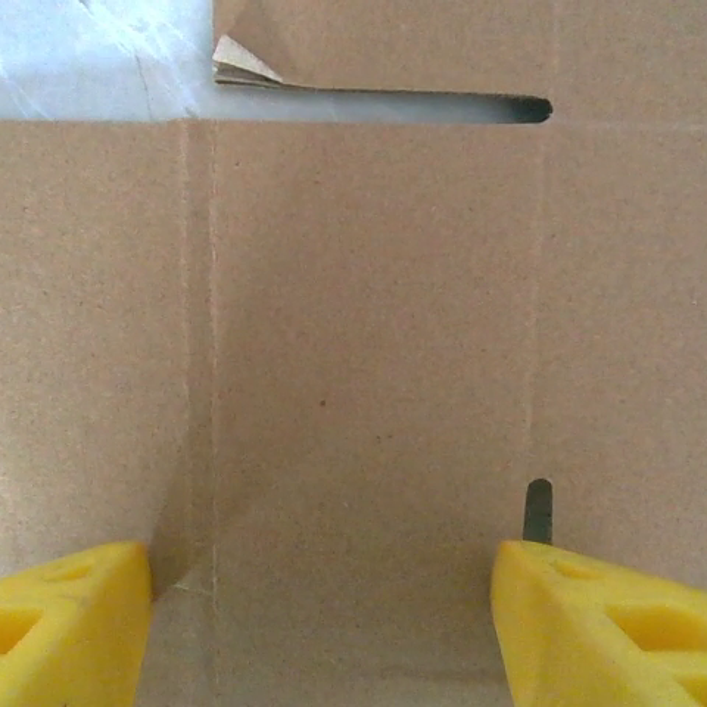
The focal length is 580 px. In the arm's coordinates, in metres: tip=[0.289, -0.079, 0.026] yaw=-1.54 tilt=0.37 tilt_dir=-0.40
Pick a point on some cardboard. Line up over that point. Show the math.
Cardboard: at (292, 357)
Going straight down, the gripper lands at: (317, 566)
Offset right in the picture ≈ -0.004 m
Offset up in the picture ≈ 0.034 m
Picture right, in the arm's axes = (cos(yaw), sin(yaw)) = (cos(-1.54), sin(-1.54)) = (0.031, -1.000)
Picture up, in the arm's axes = (-sin(yaw), cos(yaw)) = (1.000, 0.031)
Move = offset right · picture right + offset up · picture up = -0.004 · (0.031, -1.000) + 0.034 · (1.000, 0.031) = (0.034, 0.005) m
Target = tip + move = (0.289, -0.079) + (0.034, 0.005) = (0.323, -0.074) m
Length of the move = √(0.034² + 0.005²) = 0.034 m
Lined up to begin with (within 0.02 m)? 0.034 ≥ 0.02, so no
